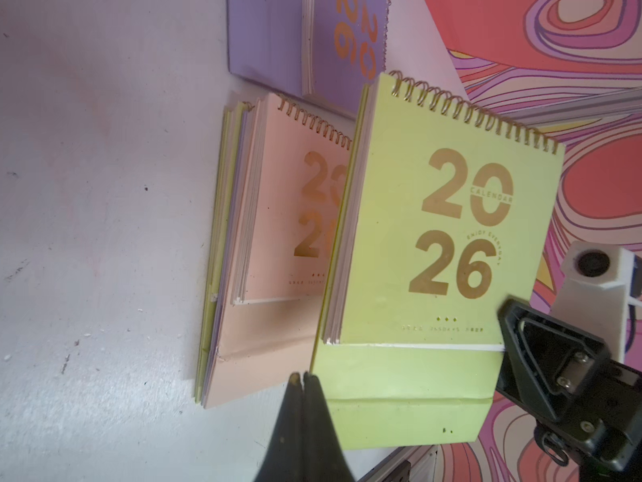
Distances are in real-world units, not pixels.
* **the spot at <78, 290> to the spot at <47, 197> straight line:** 5 centimeters
* **estimated depth of the spot at <91, 132>:** 14 centimeters
* **distance from camera to the spot at <262, 19>:** 21 centimeters
